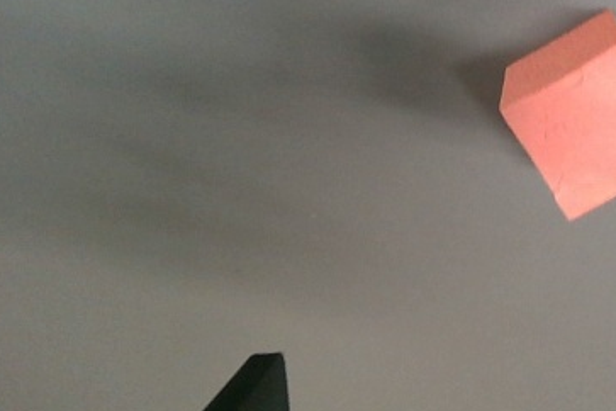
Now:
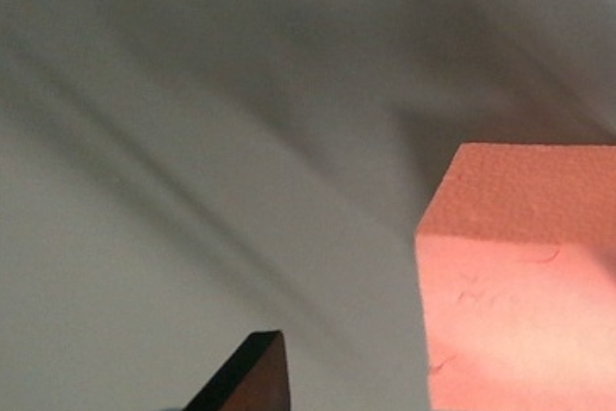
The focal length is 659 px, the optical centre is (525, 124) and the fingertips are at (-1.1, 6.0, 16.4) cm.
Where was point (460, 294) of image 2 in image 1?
[544, 132]
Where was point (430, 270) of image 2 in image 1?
[520, 127]
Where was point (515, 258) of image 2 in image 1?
[562, 91]
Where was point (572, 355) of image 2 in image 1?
out of view
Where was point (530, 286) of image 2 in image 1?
[579, 103]
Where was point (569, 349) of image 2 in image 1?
out of view
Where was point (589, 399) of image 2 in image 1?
out of view
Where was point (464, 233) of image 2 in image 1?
[527, 94]
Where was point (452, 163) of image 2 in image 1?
[504, 78]
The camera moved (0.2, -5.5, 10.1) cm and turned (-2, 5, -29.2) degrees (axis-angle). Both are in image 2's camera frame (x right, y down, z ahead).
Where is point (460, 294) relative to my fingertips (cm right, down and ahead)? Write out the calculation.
In image 1: (544, 132)
Lens distortion: small
Without the rotation = (544, 132) rotated by (2, -5, 29.2) degrees = (488, 104)
Shift in y = 104 - 294 = -190 px
Pixels from centre = 104 - 124 = -20 px
Depth = (focal length · move down - pixels from centre · move ahead) / shift = (659 · (-5.5) - (-20) · 10.1) / (-190) = (-3624.5 - (-202)) / (-190) = -3422.5 / (-190) = 18.0 cm
Right of the camera = (x - centre x) · depth / focal length = (460 - 525) · 18.0 / 659 = -1.8 cm
Down from the camera = (y - centre y) · depth / focal length = (294 - 124) · 18.0 / 659 = 4.6 cm
From the fingertips = (right, down, depth) - fingertips = (-1.8, 4.6, 18.0) - (-1.1, 6.0, 16.4) = (-0.7, -1.4, 1.6) cm
Between the fingers? no
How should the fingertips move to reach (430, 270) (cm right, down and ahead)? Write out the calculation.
In image 1: (520, 127)
Lens distortion: small
Without the rotation = (520, 127) rotated by (2, -5, 29.2) degrees = (470, 88)
Shift in y = 88 - 270 = -182 px
Pixels from centre = 88 - 124 = -36 px
Depth = (focal length · move down - pixels from centre · move ahead) / shift = (659 · (-5.5) - (-36) · 10.1) / (-182) = (-3624.5 - (-363.6)) / (-182) = -3260.9 / (-182) = 17.9 cm
Right of the camera = (x - centre x) · depth / focal length = (430 - 525) · 17.9 / 659 = -2.6 cm
Down from the camera = (y - centre y) · depth / focal length = (270 - 124) · 17.9 / 659 = 4.0 cm
From the fingertips = (right, down, depth) - fingertips = (-2.6, 4.0, 17.9) - (-1.1, 6.0, 16.4) = (-1.5, -2.0, 1.5) cm
Between the fingers? no
